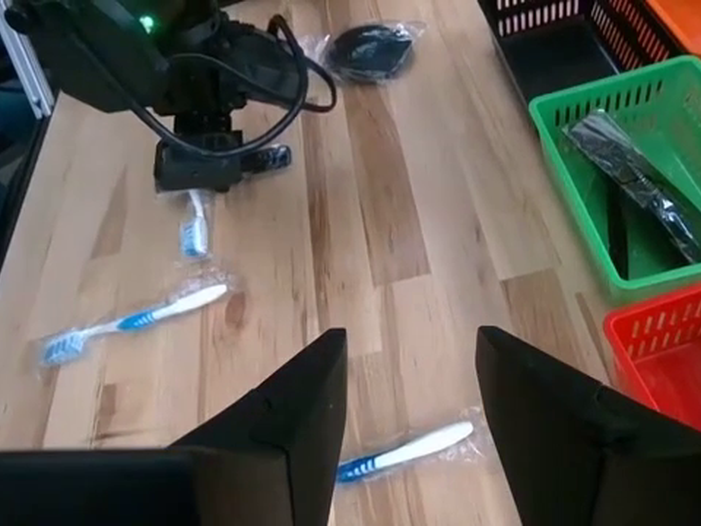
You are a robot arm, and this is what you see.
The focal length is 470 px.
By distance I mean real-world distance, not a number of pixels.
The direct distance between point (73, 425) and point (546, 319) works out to 35 centimeters.
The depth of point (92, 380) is 38 centimeters.
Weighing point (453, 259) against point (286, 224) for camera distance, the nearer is point (453, 259).
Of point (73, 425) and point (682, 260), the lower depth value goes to point (682, 260).
